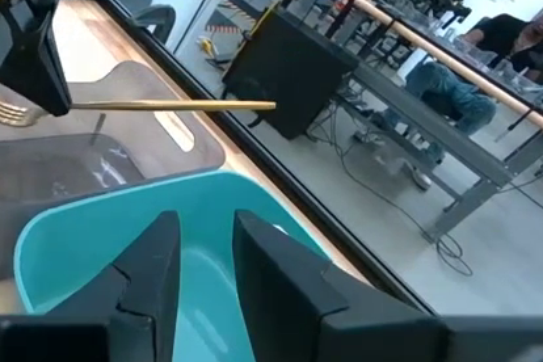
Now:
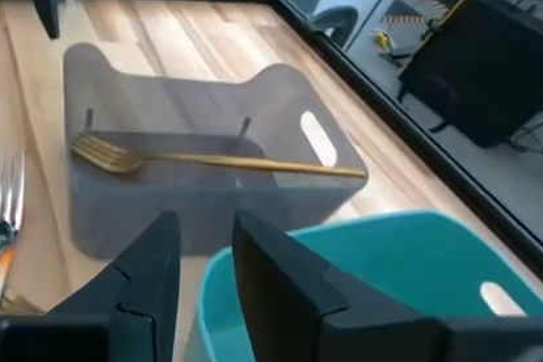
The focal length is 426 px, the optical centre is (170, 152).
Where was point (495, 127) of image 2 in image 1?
[295, 122]
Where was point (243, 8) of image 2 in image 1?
[69, 2]
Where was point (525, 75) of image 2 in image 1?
[313, 78]
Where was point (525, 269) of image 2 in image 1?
[305, 220]
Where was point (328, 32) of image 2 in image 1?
[150, 28]
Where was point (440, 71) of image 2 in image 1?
[253, 75]
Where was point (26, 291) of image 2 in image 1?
out of view
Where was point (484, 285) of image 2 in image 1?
hidden
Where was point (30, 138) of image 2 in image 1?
out of view
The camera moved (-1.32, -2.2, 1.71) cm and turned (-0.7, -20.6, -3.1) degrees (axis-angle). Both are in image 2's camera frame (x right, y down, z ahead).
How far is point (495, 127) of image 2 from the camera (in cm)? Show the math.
In image 1: (295, 122)
Lens distortion: small
Without the rotation = (295, 122) rotated by (0.7, 20.6, 3.1) degrees = (493, 123)
Disparity in y = 123 - 127 = -4 px, too small to triangulate
Depth by eye ≈ 202.4 cm
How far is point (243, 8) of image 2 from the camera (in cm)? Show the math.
In image 1: (69, 2)
Lens distortion: small
Without the rotation = (69, 2) rotated by (0.7, 20.6, 3.1) degrees = (232, -3)
Disparity in x = 232 - 243 = -11 px
Pixels from centre = 232 - 170 = 62 px
Depth = (focal length × move right - pixels from centre × move ahead) / disparity = (426 × (-1.32) - 62 × 1.71) / (-11) = (-562.32 - 106.02) / (-11) = -668.34 / (-11) = 60.8 cm
